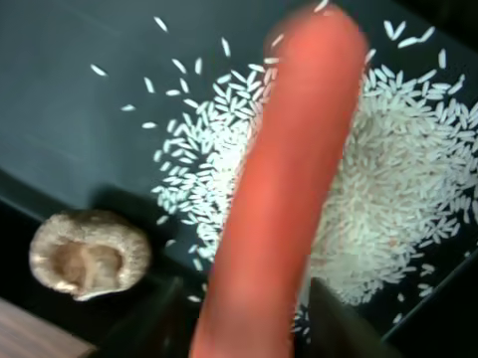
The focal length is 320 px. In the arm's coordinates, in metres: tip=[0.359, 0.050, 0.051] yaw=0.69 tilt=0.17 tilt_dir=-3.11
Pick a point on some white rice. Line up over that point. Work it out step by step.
White rice: at (396, 179)
Spot straight below the gripper: (251, 259)
Offset right in the image ≈ 0.056 m
Offset up in the image ≈ 0.019 m
Image right, in the arm's axes = (cos(yaw), sin(yaw)) = (cos(0.69), sin(0.69)) = (0.771, 0.637)
Image up, in the arm's axes = (-sin(yaw), cos(yaw)) = (-0.637, 0.771)
Move = offset right * image right + offset up * image up = 0.056 * (0.771, 0.637) + 0.019 * (-0.637, 0.771) = (0.031, 0.050) m
Target = tip + move = (0.359, 0.050) + (0.031, 0.050) = (0.390, 0.100) m
Distance to move = sqrt(0.031^2 + 0.050^2) = 0.059 m
Lined up before the move (within 0.02 m)? 0.059 >= 0.02, so no
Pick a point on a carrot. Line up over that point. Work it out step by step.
Carrot: at (276, 179)
Spot straight below the gripper: (251, 259)
Offset right in the image ≈ 0.007 m
Offset up in the image ≈ 0.026 m
Image right, in the arm's axes = (cos(yaw), sin(yaw)) = (cos(0.69), sin(0.69)) = (0.771, 0.637)
Image up, in the arm's axes = (-sin(yaw), cos(yaw)) = (-0.637, 0.771)
Move = offset right * image right + offset up * image up = 0.007 * (0.771, 0.637) + 0.026 * (-0.637, 0.771) = (-0.011, 0.025) m
Target = tip + move = (0.359, 0.050) + (-0.011, 0.025) = (0.348, 0.075) m
Distance to move = sqrt((-0.011)^2 + 0.025^2) = 0.027 m
Lined up before the move (within 0.02 m)? 0.027 >= 0.02, so no
